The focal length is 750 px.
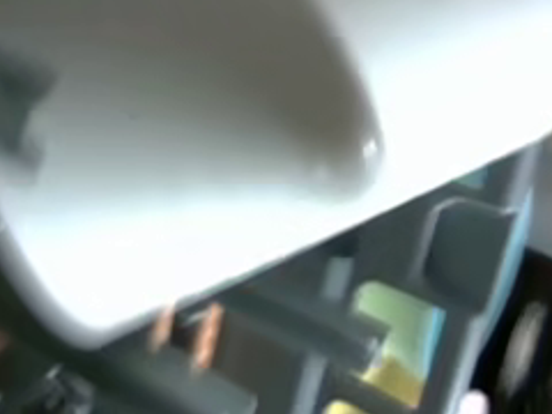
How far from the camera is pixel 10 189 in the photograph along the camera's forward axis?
0.349 feet

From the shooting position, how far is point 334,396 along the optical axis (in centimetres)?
23.4

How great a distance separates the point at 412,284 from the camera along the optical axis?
0.216 meters

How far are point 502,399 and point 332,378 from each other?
22.58 inches

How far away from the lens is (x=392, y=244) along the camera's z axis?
21.8 centimetres

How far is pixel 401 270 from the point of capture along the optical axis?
0.217 meters

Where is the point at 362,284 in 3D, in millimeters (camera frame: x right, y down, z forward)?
(26, 23, 224)

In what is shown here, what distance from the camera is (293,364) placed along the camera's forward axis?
239mm

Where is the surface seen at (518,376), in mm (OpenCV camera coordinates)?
(252, 174, 780)

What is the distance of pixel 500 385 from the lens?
2.373 ft

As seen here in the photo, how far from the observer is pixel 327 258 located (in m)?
0.228

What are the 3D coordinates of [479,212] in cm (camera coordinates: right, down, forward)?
(5.7, 0.1, 20.8)

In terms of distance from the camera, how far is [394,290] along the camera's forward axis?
8.64 inches
